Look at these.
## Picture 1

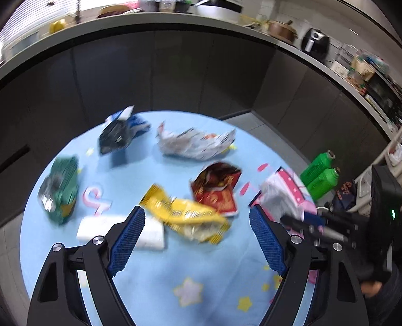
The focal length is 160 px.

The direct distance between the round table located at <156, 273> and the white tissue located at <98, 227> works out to 9.3cm.
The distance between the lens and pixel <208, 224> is 18.7cm.
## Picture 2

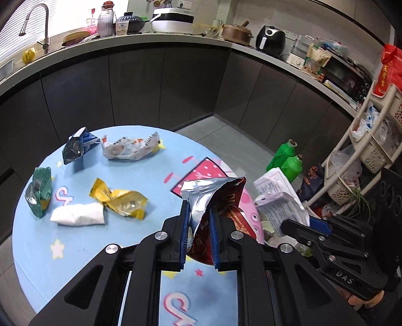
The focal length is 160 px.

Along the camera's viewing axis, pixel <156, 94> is 93.0cm out.
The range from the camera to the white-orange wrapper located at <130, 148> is 32.0cm.
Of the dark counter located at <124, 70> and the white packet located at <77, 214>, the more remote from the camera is the dark counter.
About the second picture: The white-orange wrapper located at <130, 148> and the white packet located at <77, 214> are 17.6cm apart.
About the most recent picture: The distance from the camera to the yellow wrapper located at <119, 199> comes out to 23.6cm.
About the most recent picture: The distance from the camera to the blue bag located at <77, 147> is 25.8cm.
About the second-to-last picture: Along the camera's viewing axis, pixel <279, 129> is 131.8cm out.
